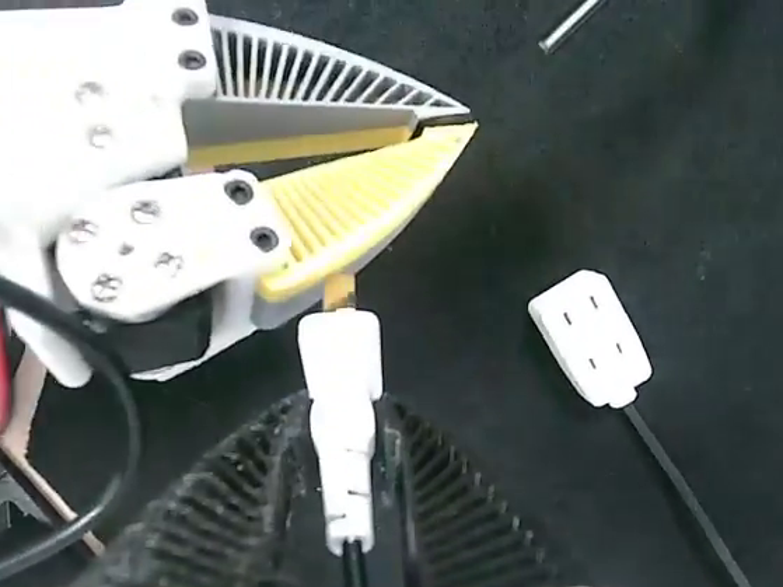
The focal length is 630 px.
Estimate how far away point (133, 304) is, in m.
0.11
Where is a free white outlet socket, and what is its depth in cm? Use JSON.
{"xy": [589, 338], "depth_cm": 24.9}
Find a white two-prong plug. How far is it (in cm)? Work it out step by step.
Pixel: (342, 401)
Endpoints: (338, 310), (348, 541)
Size in pixels = sqrt((348 - 338)^2 + (541 - 310)^2) = 231 px
Real size: about 4.8 cm
Distance from the camera = focal length * real size / size in pixels = 630 * 4.8 / 231 = 13.1 cm
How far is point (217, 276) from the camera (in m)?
0.12
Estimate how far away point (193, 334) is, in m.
0.12
